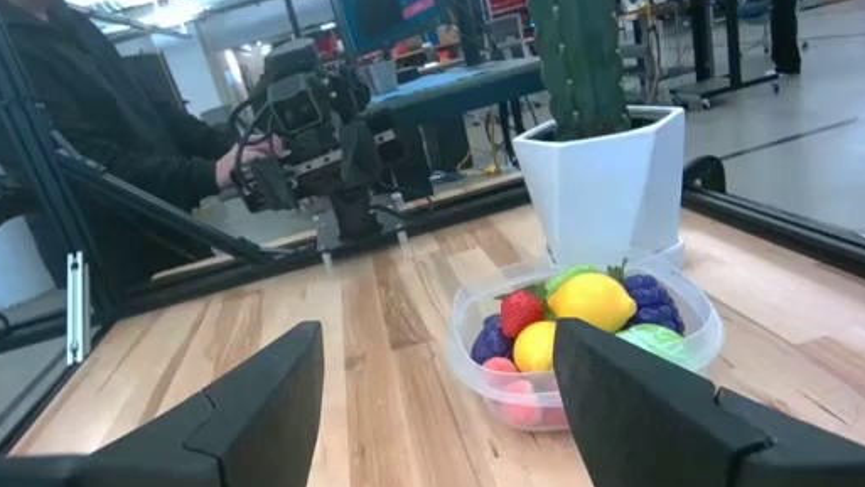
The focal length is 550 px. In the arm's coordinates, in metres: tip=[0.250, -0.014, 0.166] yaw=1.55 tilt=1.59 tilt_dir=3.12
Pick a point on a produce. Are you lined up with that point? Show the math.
Produce: at (658, 334)
Going straight down, the gripper lands: below the picture
Error right in the picture ≈ 0.128 m
Error up in the picture ≈ 0.202 m
Picture right, in the arm's axes = (cos(yaw), sin(yaw)) = (cos(1.55), sin(1.55)) = (0.021, 1.000)
Picture up, in the arm's axes = (-sin(yaw), cos(yaw)) = (-1.000, 0.021)
Move = error right * picture right + error up * picture up = 0.128 * (0.021, 1.000) + 0.202 * (-1.000, 0.021) = (-0.199, 0.132) m
Goal = tip + move = (0.250, -0.014) + (-0.199, 0.132) = (0.051, 0.118) m
Distance to move = sqrt((-0.199)^2 + 0.132^2) = 0.239 m
Lined up (within 0.02 m)? 0.239 >= 0.02, so no
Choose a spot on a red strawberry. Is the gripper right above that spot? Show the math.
Red strawberry: at (523, 307)
Going straight down, the gripper lands: below the picture
Error right in the picture ≈ 0.059 m
Error up in the picture ≈ 0.259 m
Picture right, in the arm's axes = (cos(yaw), sin(yaw)) = (cos(1.55), sin(1.55)) = (0.021, 1.000)
Picture up, in the arm's axes = (-sin(yaw), cos(yaw)) = (-1.000, 0.021)
Move = error right * picture right + error up * picture up = 0.059 * (0.021, 1.000) + 0.259 * (-1.000, 0.021) = (-0.258, 0.064) m
Goal = tip + move = (0.250, -0.014) + (-0.258, 0.064) = (-0.008, 0.050) m
Distance to move = sqrt((-0.258)^2 + 0.064^2) = 0.266 m
Lined up (within 0.02 m)? 0.266 >= 0.02, so no
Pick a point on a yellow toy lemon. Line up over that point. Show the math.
Yellow toy lemon: at (594, 300)
Going straight down, the gripper lands: below the picture
Error right in the picture ≈ 0.099 m
Error up in the picture ≈ 0.228 m
Picture right, in the arm's axes = (cos(yaw), sin(yaw)) = (cos(1.55), sin(1.55)) = (0.021, 1.000)
Picture up, in the arm's axes = (-sin(yaw), cos(yaw)) = (-1.000, 0.021)
Move = error right * picture right + error up * picture up = 0.099 * (0.021, 1.000) + 0.228 * (-1.000, 0.021) = (-0.226, 0.104) m
Goal = tip + move = (0.250, -0.014) + (-0.226, 0.104) = (0.024, 0.090) m
Distance to move = sqrt((-0.226)^2 + 0.104^2) = 0.249 m
Lined up already (within 0.02 m)? 0.249 >= 0.02, so no
